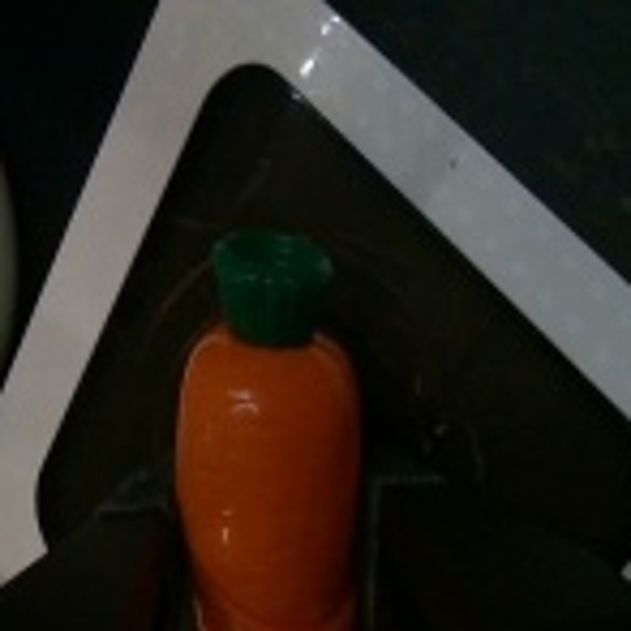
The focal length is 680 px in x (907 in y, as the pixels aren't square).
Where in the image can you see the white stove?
(118, 233)

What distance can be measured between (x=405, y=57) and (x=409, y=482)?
90 millimetres

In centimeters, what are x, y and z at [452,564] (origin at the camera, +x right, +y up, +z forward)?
(1.9, -2.6, 9.4)

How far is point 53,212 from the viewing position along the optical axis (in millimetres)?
216

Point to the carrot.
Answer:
[268, 517]

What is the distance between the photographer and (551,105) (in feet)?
0.531

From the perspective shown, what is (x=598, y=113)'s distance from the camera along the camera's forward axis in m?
0.158

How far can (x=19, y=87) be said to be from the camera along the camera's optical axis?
0.221 meters

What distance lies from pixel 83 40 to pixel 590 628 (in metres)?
0.192

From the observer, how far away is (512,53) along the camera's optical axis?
165mm

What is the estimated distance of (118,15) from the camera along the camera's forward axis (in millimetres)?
206

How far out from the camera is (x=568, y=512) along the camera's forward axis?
0.153m

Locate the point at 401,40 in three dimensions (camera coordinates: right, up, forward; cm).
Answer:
(2.1, 5.0, 17.4)

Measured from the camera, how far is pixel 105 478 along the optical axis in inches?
7.69
